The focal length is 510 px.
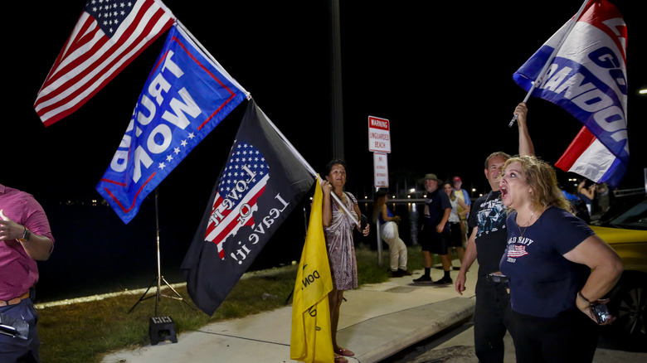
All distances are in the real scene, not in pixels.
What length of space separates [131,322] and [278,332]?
5.94 ft

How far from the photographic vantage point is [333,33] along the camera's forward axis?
29.9ft

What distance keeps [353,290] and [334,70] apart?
392 centimetres

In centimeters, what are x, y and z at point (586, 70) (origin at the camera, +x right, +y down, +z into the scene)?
(234, -99, 454)

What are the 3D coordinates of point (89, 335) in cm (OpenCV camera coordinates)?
(-263, 173, 575)

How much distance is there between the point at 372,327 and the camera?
6.26 meters

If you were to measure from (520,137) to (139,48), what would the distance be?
11.2ft

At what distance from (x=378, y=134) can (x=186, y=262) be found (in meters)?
7.01

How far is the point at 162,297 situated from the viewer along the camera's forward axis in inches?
310

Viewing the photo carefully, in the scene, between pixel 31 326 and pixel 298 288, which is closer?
pixel 31 326

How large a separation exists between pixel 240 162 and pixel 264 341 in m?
2.34

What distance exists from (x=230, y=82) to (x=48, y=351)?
10.7ft

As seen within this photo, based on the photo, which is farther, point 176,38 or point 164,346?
point 164,346

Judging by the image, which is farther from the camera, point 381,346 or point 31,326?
point 381,346

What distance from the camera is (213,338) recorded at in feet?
19.0

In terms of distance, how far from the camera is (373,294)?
843cm

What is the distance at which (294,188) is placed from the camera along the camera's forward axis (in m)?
4.46

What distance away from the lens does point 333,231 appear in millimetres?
5035

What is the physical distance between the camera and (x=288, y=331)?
6105 millimetres

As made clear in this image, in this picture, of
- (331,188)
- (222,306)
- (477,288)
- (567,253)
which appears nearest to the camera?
(567,253)

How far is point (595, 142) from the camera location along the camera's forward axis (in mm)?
4688

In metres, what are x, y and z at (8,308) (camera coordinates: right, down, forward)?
(-1.84, 0.75, 2.99)

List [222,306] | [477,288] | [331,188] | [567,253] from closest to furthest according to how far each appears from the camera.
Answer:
1. [567,253]
2. [477,288]
3. [331,188]
4. [222,306]
